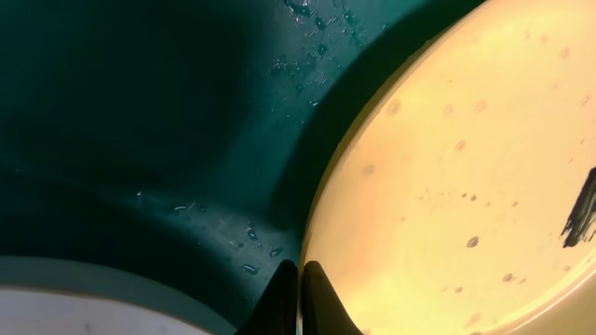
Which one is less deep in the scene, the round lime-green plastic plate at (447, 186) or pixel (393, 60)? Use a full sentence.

Of pixel (393, 60) and the round lime-green plastic plate at (447, 186), the one nearer the lens is pixel (393, 60).

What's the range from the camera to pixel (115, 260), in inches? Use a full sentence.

The distance from the camera to pixel (115, 260) comes out to 3.9 in.

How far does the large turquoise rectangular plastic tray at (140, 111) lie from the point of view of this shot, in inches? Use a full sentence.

The camera sees the large turquoise rectangular plastic tray at (140, 111) at a depth of 3.2 in.

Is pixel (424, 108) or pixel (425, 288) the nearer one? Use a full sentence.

For pixel (424, 108) versus pixel (425, 288), closer to the camera is pixel (424, 108).

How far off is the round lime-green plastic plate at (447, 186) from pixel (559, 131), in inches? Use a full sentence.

The Euclidean distance from pixel (559, 131) to the round lime-green plastic plate at (447, 186) measures 2.1 in.

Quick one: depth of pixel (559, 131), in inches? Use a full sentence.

In this image, the depth of pixel (559, 131) is roughly 4.8 in.

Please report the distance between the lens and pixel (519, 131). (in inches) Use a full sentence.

Pixel (519, 131) has a depth from the camera of 4.6 in.

